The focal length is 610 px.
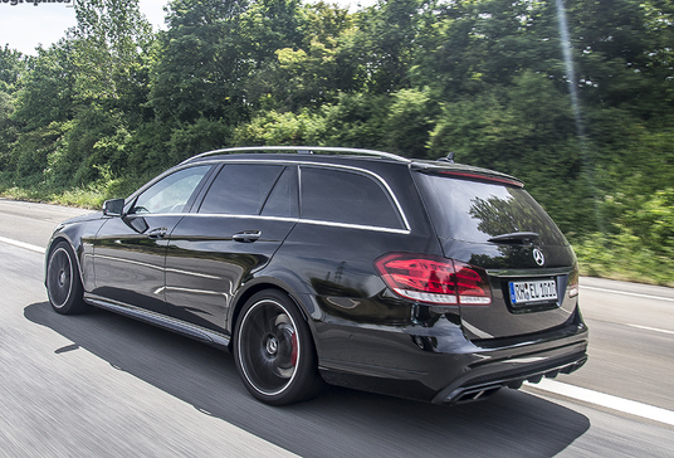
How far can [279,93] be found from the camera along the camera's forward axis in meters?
27.4

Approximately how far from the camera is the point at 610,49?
55.2ft

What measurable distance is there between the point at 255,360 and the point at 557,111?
14349mm

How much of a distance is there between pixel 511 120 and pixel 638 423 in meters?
13.7

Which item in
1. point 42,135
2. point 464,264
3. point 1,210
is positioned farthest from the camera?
point 42,135

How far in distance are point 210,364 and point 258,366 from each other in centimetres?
83

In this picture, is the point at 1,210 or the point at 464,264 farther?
the point at 1,210

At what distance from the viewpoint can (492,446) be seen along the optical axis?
3334 mm

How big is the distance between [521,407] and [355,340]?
4.37ft

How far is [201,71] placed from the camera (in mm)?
32445

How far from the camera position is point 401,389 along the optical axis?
326cm

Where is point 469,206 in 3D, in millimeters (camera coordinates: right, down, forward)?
(777, -129, 3628)

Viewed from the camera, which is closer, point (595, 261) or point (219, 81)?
point (595, 261)

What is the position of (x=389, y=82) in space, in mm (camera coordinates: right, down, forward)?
(1949, -5486, 23092)

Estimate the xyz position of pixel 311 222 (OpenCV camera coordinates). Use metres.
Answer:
(-0.16, -0.04, 3.85)

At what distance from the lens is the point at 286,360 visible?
3.82 m

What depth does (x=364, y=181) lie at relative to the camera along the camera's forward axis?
3766mm

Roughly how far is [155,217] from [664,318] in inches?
232

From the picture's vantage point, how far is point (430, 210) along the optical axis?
344 centimetres

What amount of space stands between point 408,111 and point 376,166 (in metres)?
15.9

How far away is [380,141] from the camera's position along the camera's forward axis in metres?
20.1

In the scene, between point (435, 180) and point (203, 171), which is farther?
point (203, 171)

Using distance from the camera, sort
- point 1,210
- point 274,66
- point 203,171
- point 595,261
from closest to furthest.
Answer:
point 203,171, point 595,261, point 1,210, point 274,66
